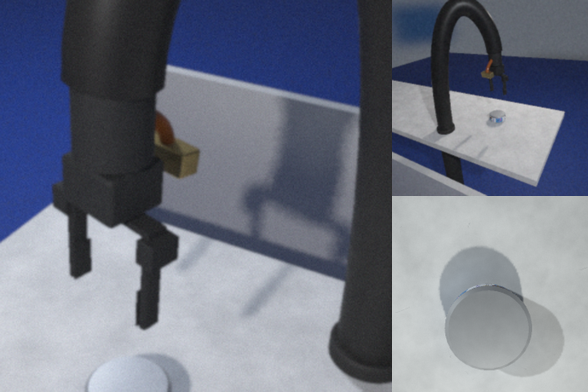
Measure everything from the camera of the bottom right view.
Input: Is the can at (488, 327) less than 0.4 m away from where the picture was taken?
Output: Yes.
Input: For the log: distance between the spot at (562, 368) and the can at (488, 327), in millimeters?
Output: ~108 mm
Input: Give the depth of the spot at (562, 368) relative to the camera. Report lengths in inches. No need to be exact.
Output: Around 10 in.
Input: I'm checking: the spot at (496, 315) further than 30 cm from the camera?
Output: No.
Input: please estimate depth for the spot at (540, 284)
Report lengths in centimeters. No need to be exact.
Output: Looks like 25 cm.
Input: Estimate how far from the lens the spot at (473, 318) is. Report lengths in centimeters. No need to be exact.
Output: Maybe 22 cm.
